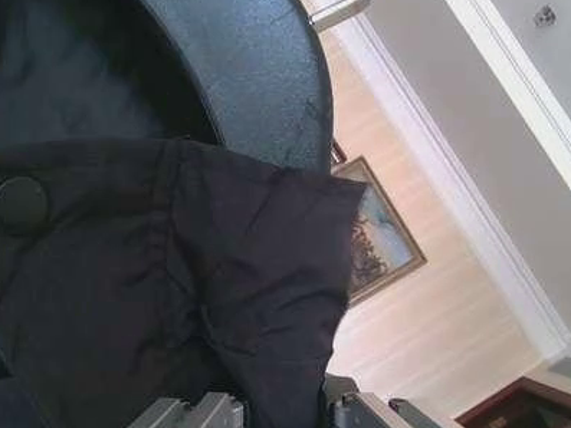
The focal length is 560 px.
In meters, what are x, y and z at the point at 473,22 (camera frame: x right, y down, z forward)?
(0.906, -0.923, 2.847)

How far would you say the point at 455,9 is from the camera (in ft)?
9.379

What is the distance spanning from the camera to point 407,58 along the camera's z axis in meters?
3.629

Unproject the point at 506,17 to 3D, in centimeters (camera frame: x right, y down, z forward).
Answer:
(102.5, -90.8, 274.7)

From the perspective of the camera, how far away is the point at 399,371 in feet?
11.943

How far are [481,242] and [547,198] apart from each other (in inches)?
30.01

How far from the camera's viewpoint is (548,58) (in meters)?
2.638

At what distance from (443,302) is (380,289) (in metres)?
0.423

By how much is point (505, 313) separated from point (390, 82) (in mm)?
1701

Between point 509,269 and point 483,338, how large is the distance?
48.3 centimetres

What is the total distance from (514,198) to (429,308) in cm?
86.7

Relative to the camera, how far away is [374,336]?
3.661 metres

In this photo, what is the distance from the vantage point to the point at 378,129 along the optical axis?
381.9cm

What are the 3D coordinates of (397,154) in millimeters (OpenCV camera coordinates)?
(734, -388, 3806)

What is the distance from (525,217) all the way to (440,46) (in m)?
1.110

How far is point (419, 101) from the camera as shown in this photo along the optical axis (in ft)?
12.501

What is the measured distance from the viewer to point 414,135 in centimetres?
382.4

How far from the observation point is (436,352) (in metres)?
3.665
